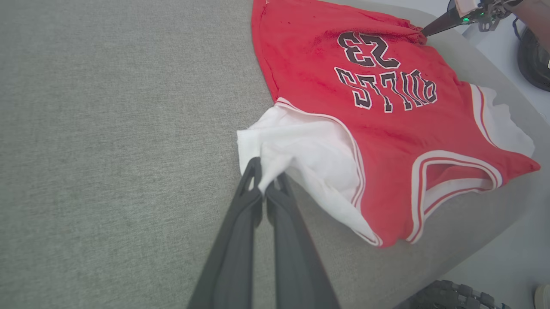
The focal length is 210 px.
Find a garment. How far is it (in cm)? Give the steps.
Location: (436, 146)
Opposite edges: (256, 54), (487, 190)
Size in the image = √((487 − 256)² + (190 − 54)²) = 268 px
Actual size ≈ 32.7 cm
Depth = focal length × actual size ÷ size in the image = 210 × 32.7 ÷ 268 = 25.6 cm
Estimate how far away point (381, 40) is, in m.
0.343
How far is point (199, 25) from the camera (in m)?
0.259
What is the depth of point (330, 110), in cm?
23.1
